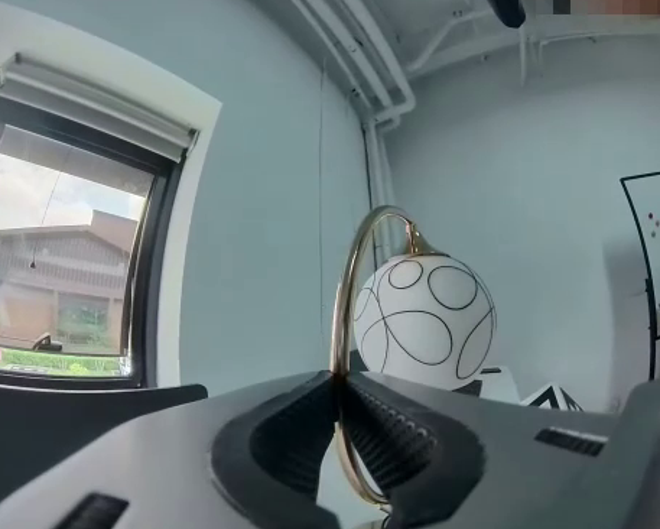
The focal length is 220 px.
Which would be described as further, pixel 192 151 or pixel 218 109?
pixel 192 151

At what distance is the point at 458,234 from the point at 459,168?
1.762ft

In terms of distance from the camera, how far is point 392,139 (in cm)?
176.7

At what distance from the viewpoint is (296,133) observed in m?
0.87

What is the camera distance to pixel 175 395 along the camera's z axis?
1.002 ft

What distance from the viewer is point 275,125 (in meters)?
0.76

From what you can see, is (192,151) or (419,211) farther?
(419,211)

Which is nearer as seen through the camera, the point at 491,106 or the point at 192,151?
the point at 192,151

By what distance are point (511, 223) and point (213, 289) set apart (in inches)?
66.56

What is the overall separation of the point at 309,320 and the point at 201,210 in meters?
0.49

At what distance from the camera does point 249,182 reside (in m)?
0.62

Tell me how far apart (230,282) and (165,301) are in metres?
0.20

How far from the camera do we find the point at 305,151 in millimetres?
900

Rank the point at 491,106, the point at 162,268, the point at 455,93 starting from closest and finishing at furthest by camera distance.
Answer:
the point at 162,268 → the point at 491,106 → the point at 455,93

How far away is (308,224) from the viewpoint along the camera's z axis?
0.84 meters

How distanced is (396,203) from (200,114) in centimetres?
142.5

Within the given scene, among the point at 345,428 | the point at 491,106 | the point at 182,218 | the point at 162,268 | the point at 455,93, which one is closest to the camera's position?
the point at 345,428

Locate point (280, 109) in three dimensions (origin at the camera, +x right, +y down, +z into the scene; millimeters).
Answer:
(-210, -655, 798)

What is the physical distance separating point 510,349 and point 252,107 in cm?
182.5

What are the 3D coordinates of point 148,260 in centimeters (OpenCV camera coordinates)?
(-57.1, -1.3, 57.3)

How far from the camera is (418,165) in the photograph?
1.60 m

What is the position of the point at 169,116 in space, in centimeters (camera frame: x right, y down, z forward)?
(-54.8, -50.5, 56.4)

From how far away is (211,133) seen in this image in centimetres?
52.9
